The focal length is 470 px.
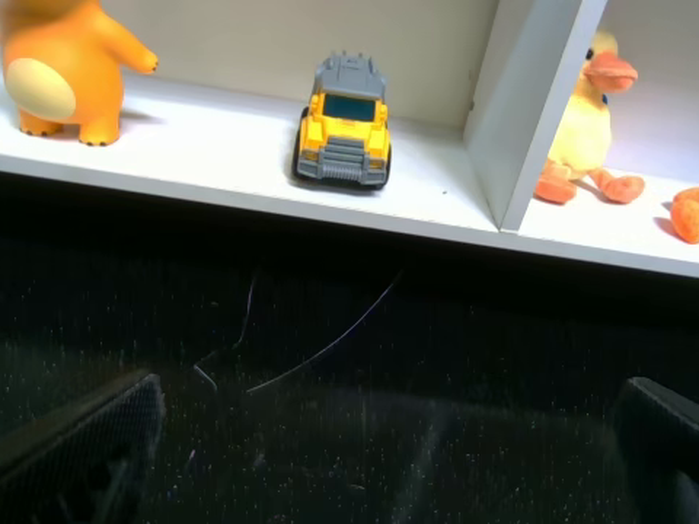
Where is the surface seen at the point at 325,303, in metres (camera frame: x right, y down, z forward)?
(-0.018, 0.031, 0.357)

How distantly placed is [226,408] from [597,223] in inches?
11.27

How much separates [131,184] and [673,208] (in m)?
0.392

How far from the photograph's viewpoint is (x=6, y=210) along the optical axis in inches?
15.64

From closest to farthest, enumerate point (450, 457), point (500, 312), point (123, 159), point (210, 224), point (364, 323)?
point (450, 457) < point (123, 159) < point (364, 323) < point (500, 312) < point (210, 224)

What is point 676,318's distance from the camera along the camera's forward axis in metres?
0.411

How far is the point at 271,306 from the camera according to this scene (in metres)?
0.347

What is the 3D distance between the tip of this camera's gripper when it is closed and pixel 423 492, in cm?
17.3

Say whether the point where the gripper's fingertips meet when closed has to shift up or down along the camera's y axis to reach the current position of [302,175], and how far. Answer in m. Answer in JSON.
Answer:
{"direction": "up", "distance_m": 0.092}

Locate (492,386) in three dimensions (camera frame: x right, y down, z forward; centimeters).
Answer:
(9.6, 8.3, 31.3)

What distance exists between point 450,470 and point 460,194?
190 mm

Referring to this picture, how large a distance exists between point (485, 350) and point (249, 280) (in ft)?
0.608

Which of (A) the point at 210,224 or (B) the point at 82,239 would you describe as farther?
(A) the point at 210,224

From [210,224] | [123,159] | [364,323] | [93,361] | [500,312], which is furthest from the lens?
[210,224]

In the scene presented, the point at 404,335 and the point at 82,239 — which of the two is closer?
the point at 404,335

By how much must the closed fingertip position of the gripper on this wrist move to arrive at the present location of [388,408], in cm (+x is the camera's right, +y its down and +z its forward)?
(2.1, 5.3, 18.9)

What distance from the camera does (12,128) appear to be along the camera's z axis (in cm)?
32.3

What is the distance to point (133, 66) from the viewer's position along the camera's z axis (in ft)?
1.000

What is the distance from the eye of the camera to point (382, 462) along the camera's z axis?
0.255 m

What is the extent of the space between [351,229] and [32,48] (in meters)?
0.225

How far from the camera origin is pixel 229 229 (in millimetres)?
422

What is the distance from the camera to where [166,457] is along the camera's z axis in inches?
9.48

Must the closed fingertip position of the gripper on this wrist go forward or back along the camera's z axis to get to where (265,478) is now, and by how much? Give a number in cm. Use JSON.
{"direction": "forward", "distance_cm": 14.2}

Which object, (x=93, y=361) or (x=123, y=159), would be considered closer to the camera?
(x=93, y=361)

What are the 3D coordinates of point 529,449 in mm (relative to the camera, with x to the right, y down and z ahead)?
(107, 111, 274)

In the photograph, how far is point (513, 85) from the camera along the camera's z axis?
324mm

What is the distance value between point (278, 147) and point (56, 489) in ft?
1.042
